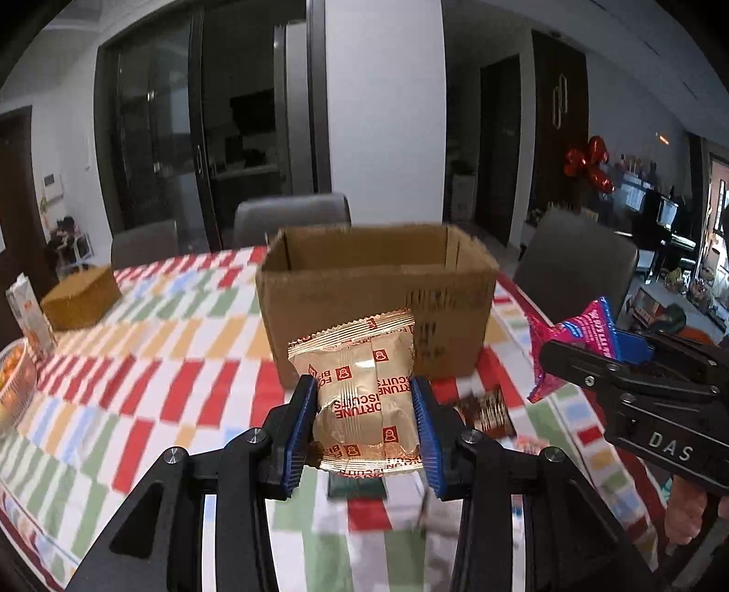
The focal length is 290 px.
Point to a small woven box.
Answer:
(79, 297)

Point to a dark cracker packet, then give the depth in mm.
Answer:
(486, 410), 258 mm

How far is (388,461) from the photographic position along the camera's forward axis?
0.088 meters

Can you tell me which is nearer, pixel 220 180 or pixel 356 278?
pixel 356 278

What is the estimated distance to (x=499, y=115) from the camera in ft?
8.085

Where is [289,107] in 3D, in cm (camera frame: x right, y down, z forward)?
(-42.5, -108.8, 133.2)

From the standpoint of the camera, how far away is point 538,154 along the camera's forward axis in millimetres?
1948

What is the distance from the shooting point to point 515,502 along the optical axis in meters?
0.177

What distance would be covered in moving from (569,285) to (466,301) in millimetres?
638

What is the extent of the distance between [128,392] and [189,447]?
168 millimetres

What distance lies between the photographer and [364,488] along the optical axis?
8.33 inches

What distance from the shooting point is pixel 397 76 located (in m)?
1.103

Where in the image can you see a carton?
[29, 311]

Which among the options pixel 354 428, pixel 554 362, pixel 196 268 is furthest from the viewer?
pixel 196 268

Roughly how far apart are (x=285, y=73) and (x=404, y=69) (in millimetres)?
691

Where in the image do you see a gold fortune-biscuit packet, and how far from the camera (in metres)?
(361, 390), 0.099 metres

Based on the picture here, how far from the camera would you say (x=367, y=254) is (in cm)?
39.0

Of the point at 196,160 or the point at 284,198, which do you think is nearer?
the point at 284,198

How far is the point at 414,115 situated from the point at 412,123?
0.043 meters

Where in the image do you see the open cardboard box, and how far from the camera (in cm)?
(376, 273), 24.6 cm

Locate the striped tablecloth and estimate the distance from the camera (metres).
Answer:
(134, 366), 0.343 metres

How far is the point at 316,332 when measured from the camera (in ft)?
0.901

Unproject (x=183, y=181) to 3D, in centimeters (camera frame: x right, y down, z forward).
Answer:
(-110.4, -71.9, 139.5)
